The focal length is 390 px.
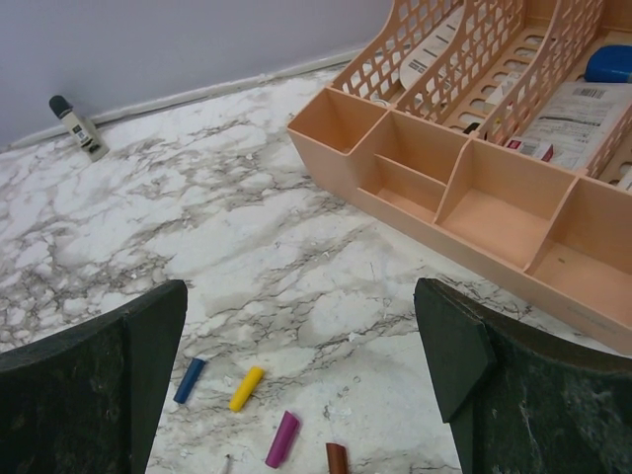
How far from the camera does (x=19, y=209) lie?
61.3 cm

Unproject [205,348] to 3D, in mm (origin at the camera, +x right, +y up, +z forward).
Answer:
(-110, -107, 381)

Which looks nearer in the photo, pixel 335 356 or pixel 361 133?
pixel 335 356

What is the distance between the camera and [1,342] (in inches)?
18.55

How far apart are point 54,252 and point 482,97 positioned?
0.584 m

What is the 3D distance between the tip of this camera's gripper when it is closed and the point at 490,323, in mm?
74

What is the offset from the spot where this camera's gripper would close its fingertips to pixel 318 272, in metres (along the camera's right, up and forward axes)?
(0.007, -0.015, 0.238)

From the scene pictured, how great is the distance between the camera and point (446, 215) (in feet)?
1.118

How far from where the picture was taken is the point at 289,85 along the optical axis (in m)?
0.565

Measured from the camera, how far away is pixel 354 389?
12.58 inches

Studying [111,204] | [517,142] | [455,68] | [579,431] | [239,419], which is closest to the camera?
[579,431]

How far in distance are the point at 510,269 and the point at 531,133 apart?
0.554 ft

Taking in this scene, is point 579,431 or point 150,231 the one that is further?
point 150,231

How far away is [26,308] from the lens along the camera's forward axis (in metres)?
0.490

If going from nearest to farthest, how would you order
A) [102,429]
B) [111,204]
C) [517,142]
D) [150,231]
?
[102,429], [517,142], [150,231], [111,204]

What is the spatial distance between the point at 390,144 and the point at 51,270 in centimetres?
46.7

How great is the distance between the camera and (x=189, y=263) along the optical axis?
0.445 metres

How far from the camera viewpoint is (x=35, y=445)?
0.068 meters

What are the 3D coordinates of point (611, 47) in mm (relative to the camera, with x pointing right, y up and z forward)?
(299, 194, 391)

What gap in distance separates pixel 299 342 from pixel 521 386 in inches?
11.56

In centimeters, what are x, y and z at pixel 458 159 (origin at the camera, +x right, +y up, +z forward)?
(11.1, 6.2, 30.4)

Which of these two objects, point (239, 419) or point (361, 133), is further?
point (361, 133)

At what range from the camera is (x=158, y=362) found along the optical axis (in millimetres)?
121

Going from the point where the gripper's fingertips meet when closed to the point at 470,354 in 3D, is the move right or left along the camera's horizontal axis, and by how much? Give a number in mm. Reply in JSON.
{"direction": "right", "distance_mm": 46}

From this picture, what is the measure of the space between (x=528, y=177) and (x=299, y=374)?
245 mm

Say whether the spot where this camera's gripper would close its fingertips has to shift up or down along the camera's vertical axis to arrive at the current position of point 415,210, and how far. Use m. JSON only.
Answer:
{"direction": "up", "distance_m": 0.045}

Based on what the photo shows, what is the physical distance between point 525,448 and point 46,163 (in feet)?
2.609
